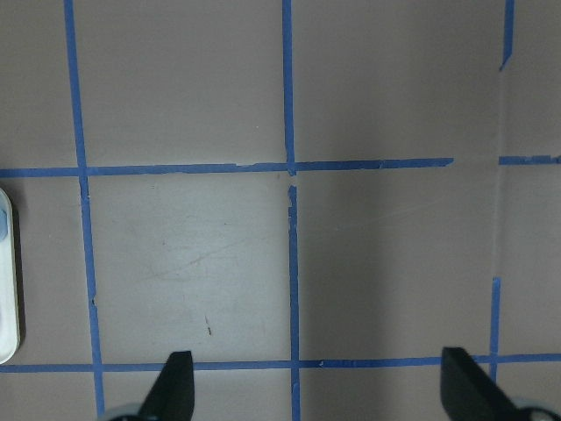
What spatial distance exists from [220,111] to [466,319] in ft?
1.245

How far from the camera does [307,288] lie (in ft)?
1.586

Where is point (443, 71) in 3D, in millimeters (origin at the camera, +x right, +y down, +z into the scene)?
(179, -157, 452)

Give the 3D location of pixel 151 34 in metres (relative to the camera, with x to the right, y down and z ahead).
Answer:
(-0.146, -0.196, 0.449)

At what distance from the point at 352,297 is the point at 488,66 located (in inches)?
11.96

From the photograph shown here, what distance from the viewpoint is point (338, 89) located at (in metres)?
0.455

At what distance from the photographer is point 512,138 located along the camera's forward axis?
0.461 metres

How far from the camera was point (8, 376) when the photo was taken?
0.498 m

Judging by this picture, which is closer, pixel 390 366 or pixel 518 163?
pixel 518 163

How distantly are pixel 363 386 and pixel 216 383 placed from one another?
17.9 cm

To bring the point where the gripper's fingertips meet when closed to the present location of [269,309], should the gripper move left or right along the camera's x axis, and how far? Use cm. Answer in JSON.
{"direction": "left", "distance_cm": 2.9}

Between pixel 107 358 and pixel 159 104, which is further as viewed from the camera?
pixel 107 358

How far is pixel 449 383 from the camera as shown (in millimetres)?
138

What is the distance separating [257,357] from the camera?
49.4 cm

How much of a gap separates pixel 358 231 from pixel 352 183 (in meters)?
0.056

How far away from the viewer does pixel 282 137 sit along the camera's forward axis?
0.462 metres

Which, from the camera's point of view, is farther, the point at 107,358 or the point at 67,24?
the point at 107,358

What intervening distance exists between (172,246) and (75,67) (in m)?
0.227

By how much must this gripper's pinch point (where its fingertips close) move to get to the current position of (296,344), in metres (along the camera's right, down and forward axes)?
(0.004, 0.102, 0.332)

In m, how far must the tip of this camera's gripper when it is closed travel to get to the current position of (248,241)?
0.322

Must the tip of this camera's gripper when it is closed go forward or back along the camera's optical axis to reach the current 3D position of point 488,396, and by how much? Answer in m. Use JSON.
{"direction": "back", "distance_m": 0.048}

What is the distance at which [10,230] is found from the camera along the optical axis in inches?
18.38

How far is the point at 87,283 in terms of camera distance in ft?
1.588

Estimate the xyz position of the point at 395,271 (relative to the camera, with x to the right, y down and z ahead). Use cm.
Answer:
(13.3, 7.0, 48.0)
